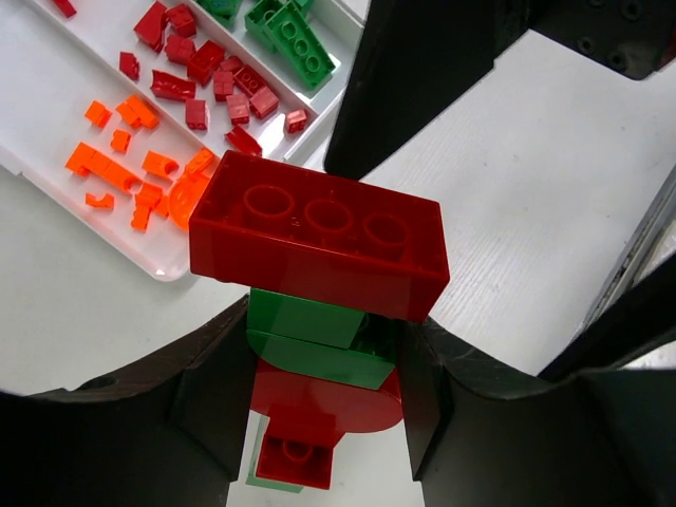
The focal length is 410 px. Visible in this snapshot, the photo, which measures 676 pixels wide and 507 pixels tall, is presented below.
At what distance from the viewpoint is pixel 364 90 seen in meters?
0.106

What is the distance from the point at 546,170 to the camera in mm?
417

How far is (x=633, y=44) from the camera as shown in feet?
0.350

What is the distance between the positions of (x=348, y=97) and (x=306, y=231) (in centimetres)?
3.8

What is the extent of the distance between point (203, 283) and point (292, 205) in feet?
0.872

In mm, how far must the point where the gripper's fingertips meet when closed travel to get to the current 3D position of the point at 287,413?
46

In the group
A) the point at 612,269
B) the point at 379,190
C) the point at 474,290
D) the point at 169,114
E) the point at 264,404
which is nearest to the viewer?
the point at 379,190

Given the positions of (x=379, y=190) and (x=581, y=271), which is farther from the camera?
(x=581, y=271)

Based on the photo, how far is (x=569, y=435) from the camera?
0.039 metres

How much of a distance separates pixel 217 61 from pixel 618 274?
442 millimetres

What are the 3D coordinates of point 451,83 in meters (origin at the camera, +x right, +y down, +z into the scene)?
(0.033, -0.052, 0.121)

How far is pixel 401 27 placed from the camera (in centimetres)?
9.9

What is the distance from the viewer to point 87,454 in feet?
0.177

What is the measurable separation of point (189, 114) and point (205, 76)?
0.116 feet

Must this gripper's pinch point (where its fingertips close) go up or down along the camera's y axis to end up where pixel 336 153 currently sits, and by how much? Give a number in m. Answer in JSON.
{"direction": "up", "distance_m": 0.046}

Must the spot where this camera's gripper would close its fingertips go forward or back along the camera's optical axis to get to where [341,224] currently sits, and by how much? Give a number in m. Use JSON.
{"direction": "back", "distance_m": 0.039}

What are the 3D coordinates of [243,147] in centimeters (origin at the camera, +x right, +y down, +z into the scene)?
(-8.1, -9.3, 34.2)

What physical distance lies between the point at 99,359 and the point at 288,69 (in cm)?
29.0

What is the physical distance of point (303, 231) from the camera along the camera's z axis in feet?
0.339

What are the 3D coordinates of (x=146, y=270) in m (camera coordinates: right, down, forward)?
(-0.147, 0.009, 0.311)

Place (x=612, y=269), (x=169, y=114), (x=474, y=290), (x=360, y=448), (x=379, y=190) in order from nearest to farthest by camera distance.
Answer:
1. (x=379, y=190)
2. (x=169, y=114)
3. (x=360, y=448)
4. (x=474, y=290)
5. (x=612, y=269)

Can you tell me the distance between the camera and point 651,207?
440mm

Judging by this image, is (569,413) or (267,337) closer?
(569,413)

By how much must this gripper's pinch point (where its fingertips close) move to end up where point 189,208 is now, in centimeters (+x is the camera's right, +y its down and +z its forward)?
(-11.5, -5.7, 17.9)

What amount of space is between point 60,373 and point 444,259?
0.343 metres

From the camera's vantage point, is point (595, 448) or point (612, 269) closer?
point (595, 448)

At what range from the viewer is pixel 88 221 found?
1.009 ft
